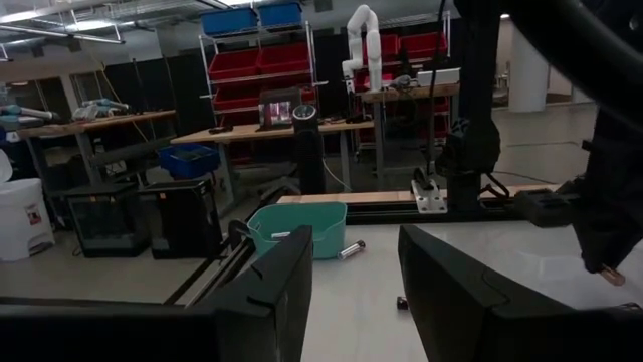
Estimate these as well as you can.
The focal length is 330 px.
- distance from camera to the surface at (165, 276), in m? No need to be exact. Number only.
= 2.1
- Tell me the distance between the camera and the surface at (335, 50). Give it in m. No need to be exact. Number only.
= 3.5
- What's the range from the camera to the surface at (322, 344), in m? No need to be exact. Number only.
= 0.3
- How much distance separates the camera from the surface at (160, 247), in m? No need to be exact. Number only.
= 2.4
- What's the depth of the surface at (266, 196) in this frame, in m? No need to be exact. Number only.
= 3.4
- Say the depth of the surface at (558, 156). Give it in m. No need to be exact. Number only.
= 3.4
- Let me check the distance from the surface at (165, 276) to the surface at (335, 50). Give it in m. No need to be exact. Number only.
= 2.7
- Estimate the camera's range to the surface at (125, 26). Give it in m. No need to be exact. Number only.
= 4.3
